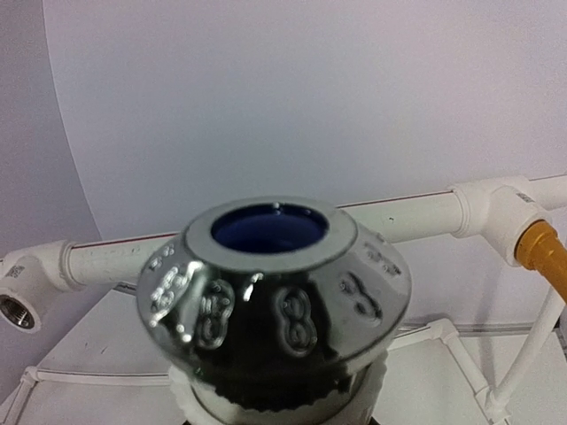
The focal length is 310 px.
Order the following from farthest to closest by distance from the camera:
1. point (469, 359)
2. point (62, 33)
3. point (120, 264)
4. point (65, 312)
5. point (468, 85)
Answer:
point (65, 312)
point (62, 33)
point (469, 359)
point (468, 85)
point (120, 264)

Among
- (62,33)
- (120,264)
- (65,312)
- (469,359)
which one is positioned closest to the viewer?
(120,264)

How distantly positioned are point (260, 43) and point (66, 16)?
0.52 metres

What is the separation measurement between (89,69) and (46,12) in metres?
0.26

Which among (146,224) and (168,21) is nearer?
(168,21)

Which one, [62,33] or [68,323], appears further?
[68,323]

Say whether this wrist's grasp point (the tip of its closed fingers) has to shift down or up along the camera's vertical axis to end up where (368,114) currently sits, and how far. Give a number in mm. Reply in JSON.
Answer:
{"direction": "up", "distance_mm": 195}

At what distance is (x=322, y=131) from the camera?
0.45m

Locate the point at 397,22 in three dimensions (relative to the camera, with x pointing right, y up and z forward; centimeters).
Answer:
(16.4, 26.0, 33.9)

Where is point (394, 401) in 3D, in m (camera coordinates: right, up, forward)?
(0.189, -0.302, 0.402)

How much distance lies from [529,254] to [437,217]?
56mm

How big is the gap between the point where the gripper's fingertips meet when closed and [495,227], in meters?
0.14

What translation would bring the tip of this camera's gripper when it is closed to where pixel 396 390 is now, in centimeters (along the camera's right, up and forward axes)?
(19.4, -24.0, 32.6)

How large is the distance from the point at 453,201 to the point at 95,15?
28.21 inches

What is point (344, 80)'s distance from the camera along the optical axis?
0.40 meters

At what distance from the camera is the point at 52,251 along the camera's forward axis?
15.1cm

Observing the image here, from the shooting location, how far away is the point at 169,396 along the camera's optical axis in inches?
18.21

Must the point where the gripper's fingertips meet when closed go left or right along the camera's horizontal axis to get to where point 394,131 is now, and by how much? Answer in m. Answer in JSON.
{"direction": "right", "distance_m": 0.170}

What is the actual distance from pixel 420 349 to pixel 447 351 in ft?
0.18

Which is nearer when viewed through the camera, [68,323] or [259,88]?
[259,88]

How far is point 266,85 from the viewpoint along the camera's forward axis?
0.45m

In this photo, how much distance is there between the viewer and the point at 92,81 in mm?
552

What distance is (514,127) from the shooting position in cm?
34.1

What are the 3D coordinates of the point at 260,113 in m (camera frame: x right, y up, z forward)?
(-0.027, 0.159, 0.471)

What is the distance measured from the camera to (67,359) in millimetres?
537

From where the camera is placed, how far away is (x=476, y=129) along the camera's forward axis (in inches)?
14.43

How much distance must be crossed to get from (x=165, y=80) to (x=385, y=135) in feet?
1.29
